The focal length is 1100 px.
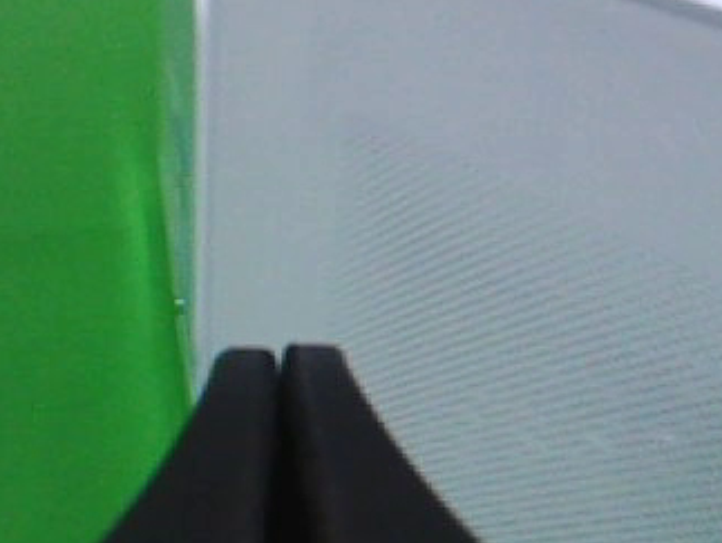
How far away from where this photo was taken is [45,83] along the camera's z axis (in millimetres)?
719

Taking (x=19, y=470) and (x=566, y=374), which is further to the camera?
(x=19, y=470)

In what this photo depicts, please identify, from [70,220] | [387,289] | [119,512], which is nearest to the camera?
[387,289]

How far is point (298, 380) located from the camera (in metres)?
0.11

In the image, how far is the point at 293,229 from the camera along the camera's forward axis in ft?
0.84

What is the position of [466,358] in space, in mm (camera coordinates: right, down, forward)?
(21, 18, 234)

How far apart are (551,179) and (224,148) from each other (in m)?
0.09

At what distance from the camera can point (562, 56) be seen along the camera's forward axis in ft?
0.62

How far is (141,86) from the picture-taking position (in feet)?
2.37

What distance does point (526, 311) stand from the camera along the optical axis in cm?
21.8

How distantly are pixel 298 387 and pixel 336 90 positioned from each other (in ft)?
0.42

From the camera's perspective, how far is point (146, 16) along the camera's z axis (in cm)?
81.9

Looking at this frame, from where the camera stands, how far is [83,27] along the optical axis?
79.5 cm

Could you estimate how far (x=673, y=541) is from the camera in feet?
0.71

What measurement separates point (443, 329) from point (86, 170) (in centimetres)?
44.1

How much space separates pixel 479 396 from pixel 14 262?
14.97 inches

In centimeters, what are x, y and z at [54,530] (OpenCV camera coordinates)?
(-11.4, 9.6, 41.9)

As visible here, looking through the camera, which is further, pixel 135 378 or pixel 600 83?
pixel 135 378

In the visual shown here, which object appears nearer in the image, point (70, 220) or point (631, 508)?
point (631, 508)

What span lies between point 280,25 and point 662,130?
0.09 metres

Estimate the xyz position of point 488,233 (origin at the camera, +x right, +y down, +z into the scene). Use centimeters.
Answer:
(2.5, -0.7, 21.6)

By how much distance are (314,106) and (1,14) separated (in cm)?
65.2

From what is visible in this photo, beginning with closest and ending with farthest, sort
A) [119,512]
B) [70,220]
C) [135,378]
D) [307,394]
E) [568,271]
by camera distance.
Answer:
1. [307,394]
2. [568,271]
3. [119,512]
4. [135,378]
5. [70,220]
